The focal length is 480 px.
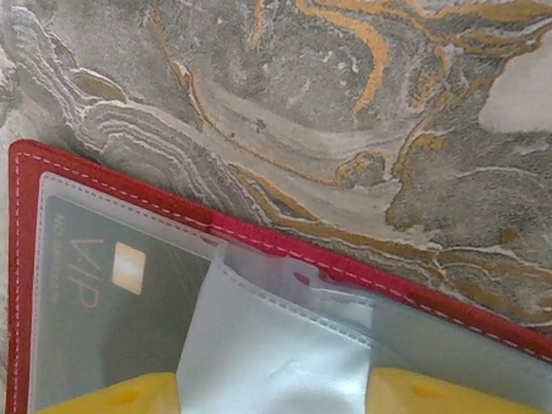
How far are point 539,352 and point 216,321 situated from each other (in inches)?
2.38

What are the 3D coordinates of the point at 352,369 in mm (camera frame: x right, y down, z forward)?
(15, 32, 94)

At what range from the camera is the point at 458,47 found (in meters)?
0.078

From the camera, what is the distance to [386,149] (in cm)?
8.7

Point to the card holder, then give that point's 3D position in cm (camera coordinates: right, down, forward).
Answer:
(17, 285), at (-7.2, 2.2, 13.2)

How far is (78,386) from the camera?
130 millimetres

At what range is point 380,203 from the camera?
90mm

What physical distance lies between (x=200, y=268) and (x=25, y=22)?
7.5cm

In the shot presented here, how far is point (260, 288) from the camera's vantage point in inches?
3.71

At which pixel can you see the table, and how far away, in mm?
(366, 40), 84 mm

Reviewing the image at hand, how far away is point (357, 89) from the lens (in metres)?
0.087

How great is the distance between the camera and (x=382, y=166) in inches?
3.46

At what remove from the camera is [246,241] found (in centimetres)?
10.0

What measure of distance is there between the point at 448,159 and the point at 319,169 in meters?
0.024

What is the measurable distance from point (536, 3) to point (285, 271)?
0.062m

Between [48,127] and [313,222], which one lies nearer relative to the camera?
[313,222]

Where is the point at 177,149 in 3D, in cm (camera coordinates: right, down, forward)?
(-2.2, -1.3, 10.6)

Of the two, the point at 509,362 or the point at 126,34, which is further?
the point at 126,34
